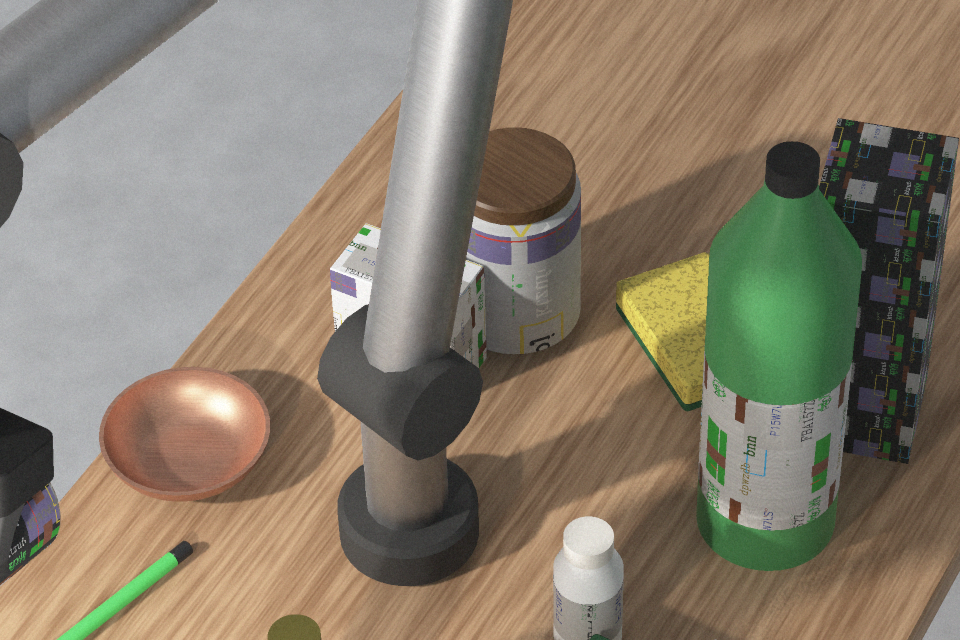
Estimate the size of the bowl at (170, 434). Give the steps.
True span ≈ 10.8 cm
Edges: (99, 434), (268, 434)
Span in pixels = 268 − 99 = 169 px
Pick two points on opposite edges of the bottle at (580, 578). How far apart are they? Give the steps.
True span ≈ 4.1 cm
Edges: (553, 578), (622, 578)
Span in pixels = 622 − 553 = 69 px
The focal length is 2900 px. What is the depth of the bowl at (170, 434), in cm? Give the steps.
Distance from the camera = focal length × true span / span in pixels = 2900 × 10.8 / 169 = 185.3 cm
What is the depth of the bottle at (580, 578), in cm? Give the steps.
Distance from the camera = focal length × true span / span in pixels = 2900 × 4.1 / 69 = 172.3 cm
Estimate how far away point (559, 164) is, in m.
1.870
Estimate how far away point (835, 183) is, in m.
1.731
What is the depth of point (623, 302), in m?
1.947
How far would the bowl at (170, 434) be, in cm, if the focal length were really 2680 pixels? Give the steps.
Distance from the camera = focal length × true span / span in pixels = 2680 × 10.8 / 169 = 171.3 cm
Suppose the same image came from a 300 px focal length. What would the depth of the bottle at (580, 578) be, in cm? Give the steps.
Distance from the camera = focal length × true span / span in pixels = 300 × 4.1 / 69 = 17.8 cm
